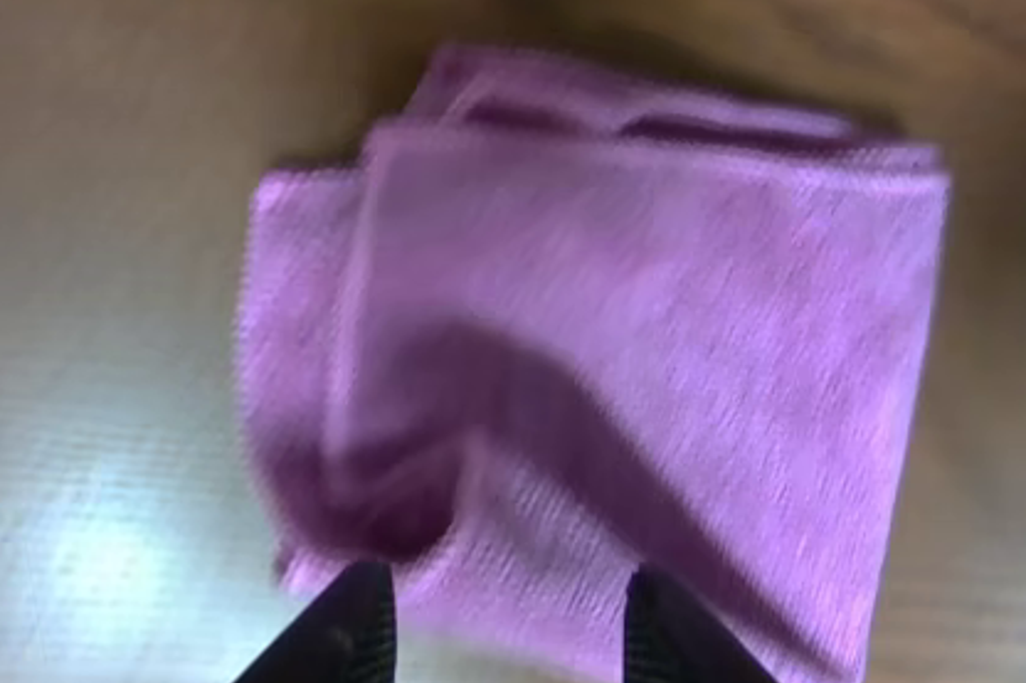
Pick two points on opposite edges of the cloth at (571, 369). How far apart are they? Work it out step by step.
Real size ~ 17.6 cm
Opposite edges: (240, 307), (909, 434)
Size in the image = sqrt((909 - 240)**2 + (434 - 307)**2) = 681 px
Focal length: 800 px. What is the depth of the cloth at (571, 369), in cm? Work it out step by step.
Depth = focal length * real size / size in the image = 800 * 17.6 / 681 = 20.7 cm
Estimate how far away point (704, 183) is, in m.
0.195
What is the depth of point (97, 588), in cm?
18.3
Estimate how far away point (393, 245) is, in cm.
18.0
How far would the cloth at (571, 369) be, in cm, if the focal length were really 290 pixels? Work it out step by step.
Depth = focal length * real size / size in the image = 290 * 17.6 / 681 = 7.5 cm
